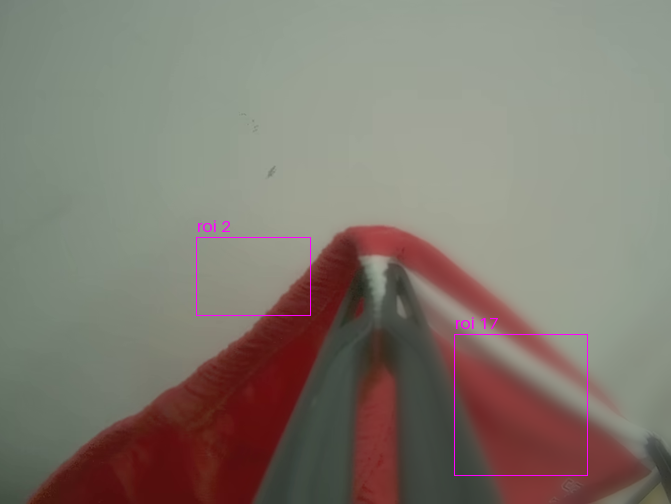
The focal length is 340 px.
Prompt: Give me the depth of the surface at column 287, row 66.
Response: 10.4 inches

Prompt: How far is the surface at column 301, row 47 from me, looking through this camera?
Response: 10.3 inches

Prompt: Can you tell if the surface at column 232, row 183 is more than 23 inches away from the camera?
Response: no

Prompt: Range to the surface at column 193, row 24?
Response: 9.4 inches

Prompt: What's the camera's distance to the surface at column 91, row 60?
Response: 8.9 inches

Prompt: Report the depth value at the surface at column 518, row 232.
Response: 14.0 inches

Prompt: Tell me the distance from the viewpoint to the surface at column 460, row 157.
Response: 12.3 inches

